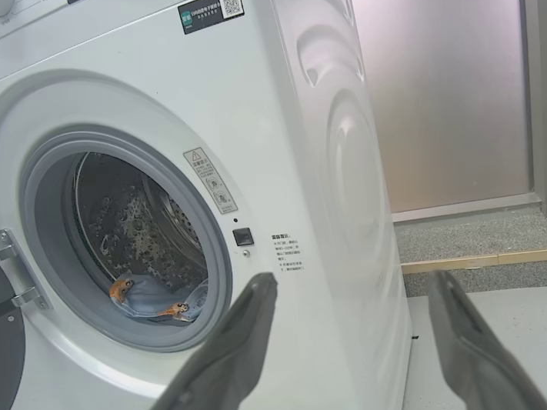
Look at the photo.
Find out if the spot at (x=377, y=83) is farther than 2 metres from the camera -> Nope
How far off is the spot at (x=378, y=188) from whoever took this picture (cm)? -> Around 74.6 centimetres
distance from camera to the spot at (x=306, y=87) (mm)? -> Around 460 millimetres
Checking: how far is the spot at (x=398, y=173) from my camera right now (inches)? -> Around 51.7 inches
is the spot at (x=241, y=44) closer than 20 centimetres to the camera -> Nope
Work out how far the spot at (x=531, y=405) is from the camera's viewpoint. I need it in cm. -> Around 5.6 centimetres
